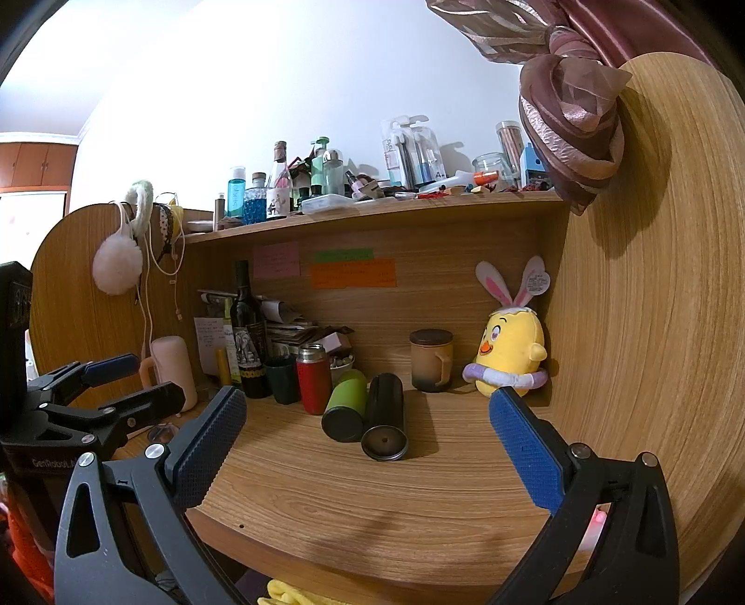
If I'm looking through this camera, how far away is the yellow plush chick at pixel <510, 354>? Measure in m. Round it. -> 0.44 m, roughly.
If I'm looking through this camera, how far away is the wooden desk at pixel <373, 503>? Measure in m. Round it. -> 0.28 m, roughly.
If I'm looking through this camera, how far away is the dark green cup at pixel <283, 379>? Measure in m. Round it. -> 0.53 m, roughly.
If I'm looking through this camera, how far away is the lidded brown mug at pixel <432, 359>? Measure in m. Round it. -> 0.55 m, roughly.
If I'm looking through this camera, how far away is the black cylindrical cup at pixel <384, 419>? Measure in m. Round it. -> 0.38 m, roughly.
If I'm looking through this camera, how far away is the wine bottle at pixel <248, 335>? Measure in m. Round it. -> 0.55 m, roughly.
